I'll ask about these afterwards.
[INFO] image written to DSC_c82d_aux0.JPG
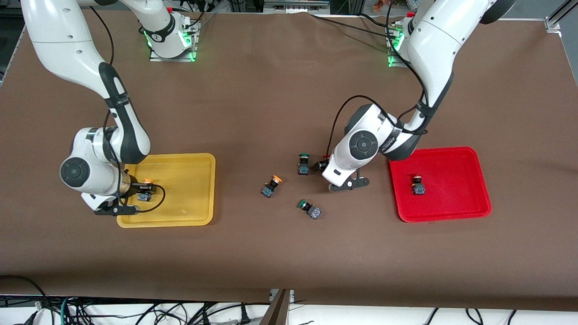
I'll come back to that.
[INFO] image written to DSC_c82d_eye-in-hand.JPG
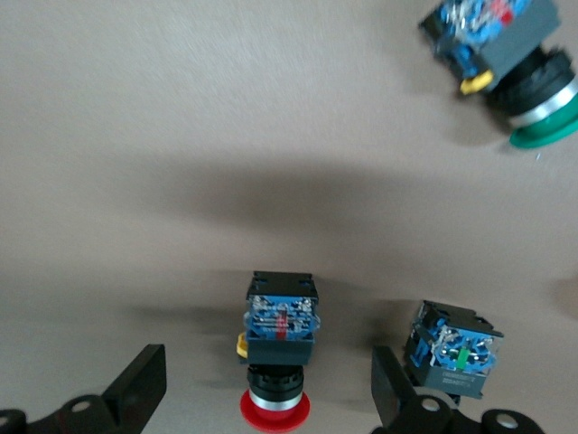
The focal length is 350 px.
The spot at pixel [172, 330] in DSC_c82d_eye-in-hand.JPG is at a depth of 200 mm.
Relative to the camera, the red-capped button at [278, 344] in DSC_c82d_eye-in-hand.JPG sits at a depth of 174 mm.
